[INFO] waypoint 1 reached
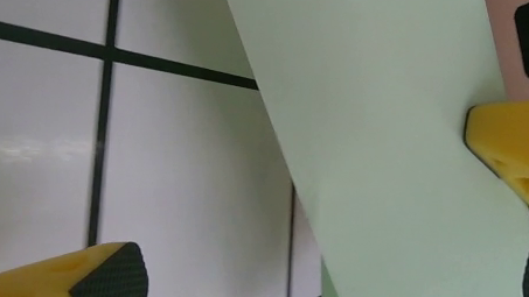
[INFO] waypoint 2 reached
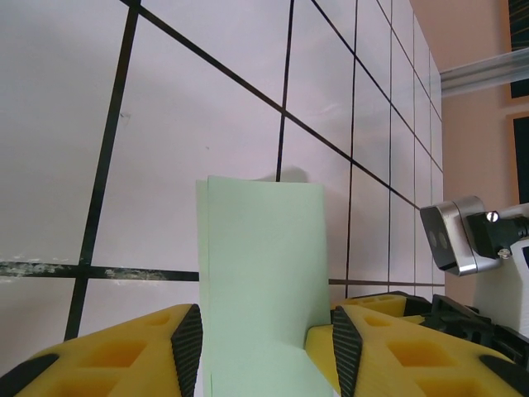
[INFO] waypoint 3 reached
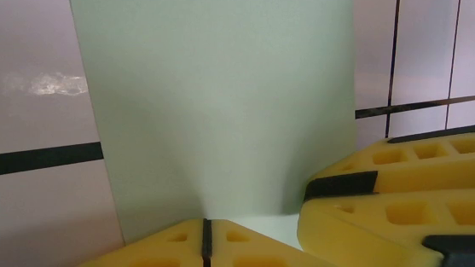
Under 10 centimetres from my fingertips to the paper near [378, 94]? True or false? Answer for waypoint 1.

True.

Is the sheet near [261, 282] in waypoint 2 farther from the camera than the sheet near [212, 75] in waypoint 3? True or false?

True.

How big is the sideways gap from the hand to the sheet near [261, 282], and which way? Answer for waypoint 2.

Left by 0.3 centimetres.

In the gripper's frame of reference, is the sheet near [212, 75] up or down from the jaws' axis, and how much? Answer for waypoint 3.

Up by 4.0 centimetres.

